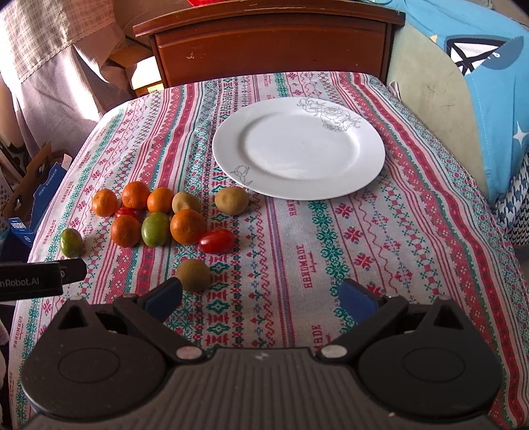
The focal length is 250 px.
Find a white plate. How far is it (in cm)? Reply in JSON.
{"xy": [370, 172], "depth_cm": 23.7}
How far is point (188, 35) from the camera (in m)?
0.34
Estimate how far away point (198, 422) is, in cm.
3.4
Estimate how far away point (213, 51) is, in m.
0.37
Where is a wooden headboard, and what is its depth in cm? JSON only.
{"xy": [271, 46], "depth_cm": 36.4}
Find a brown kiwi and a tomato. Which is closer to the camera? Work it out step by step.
Brown kiwi: at (192, 275), depth ~ 17.7 cm
Tomato: at (217, 241), depth ~ 19.9 cm
Compare the depths: 17.7 < 19.9
Closer to the camera: brown kiwi
